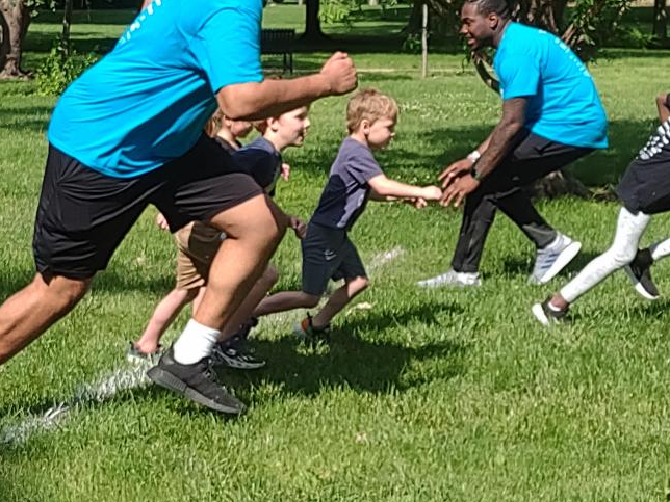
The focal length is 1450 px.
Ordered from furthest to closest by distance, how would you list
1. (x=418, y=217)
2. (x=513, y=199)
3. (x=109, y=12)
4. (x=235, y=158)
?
(x=109, y=12)
(x=418, y=217)
(x=513, y=199)
(x=235, y=158)

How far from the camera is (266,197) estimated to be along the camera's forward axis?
577 centimetres

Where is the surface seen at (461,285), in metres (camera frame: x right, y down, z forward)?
(0.76, 0.21, 8.73)

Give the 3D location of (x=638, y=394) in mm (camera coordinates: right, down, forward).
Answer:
(1298, 614, 6227)

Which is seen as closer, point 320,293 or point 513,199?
point 320,293

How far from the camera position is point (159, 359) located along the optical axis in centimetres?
606

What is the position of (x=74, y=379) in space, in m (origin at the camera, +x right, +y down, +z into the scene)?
(-1.15, 0.57, 6.40)

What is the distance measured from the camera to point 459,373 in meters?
6.57

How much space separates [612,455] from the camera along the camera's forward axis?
5397 millimetres

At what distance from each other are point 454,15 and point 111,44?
2744 cm

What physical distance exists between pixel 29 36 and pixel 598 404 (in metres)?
41.1

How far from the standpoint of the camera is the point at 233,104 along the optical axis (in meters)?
5.04

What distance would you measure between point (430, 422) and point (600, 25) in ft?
24.3

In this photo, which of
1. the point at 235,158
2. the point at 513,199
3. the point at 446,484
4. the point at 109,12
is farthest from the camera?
the point at 109,12

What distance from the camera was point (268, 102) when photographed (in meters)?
5.06

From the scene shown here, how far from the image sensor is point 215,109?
18.5ft

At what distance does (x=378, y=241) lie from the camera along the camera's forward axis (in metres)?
10.3

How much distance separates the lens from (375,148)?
7.22m

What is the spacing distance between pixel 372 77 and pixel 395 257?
1956cm

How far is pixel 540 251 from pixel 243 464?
13.3 ft

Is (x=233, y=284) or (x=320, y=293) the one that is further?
(x=320, y=293)

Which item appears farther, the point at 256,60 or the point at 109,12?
the point at 109,12

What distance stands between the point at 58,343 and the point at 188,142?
195 centimetres
